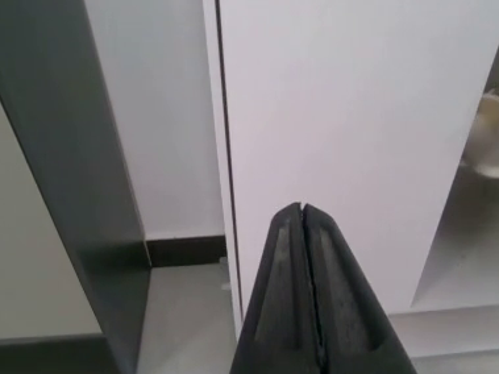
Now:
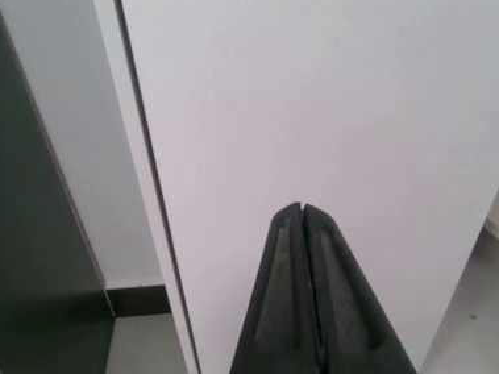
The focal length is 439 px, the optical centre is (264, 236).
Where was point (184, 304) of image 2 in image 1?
[233, 217]
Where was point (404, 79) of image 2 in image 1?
[403, 32]
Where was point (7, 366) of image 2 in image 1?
[88, 273]
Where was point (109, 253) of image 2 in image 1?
[151, 206]
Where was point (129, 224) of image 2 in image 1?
[170, 180]
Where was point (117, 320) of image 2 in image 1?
[153, 270]
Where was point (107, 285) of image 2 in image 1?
[146, 236]
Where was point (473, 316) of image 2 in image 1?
[462, 256]
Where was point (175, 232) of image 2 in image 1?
[233, 150]
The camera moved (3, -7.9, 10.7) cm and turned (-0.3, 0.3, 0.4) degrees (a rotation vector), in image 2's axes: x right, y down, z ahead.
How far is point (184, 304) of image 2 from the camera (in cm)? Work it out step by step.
Same point in image 1: (233, 217)
Lens distortion: small
Without the rotation = (233, 217) rotated by (0.3, -0.3, -0.4) degrees = (231, 215)
Disparity in y = 215 − 304 = -89 px
Pixels from centre = 215 − 236 = -21 px
Depth = (focal length × move down − pixels from centre × move ahead) / disparity = (439 × (-7.9) − (-21) × 10.7) / (-89) = (-3468.1 − (-224.7)) / (-89) = -3243.4 / (-89) = 36.4 cm
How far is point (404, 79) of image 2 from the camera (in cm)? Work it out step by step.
Same point in image 1: (403, 32)
Lens distortion: small
Without the rotation = (403, 32) rotated by (0.3, -0.3, -0.4) degrees = (399, 29)
Disparity in y = 29 − 79 = -50 px
Pixels from centre = 29 − 236 = -207 px
Depth = (focal length × move down − pixels from centre × move ahead) / disparity = (439 × (-7.9) − (-207) × 10.7) / (-50) = (-3468.1 − (-2214.9)) / (-50) = -1253.2 / (-50) = 25.1 cm
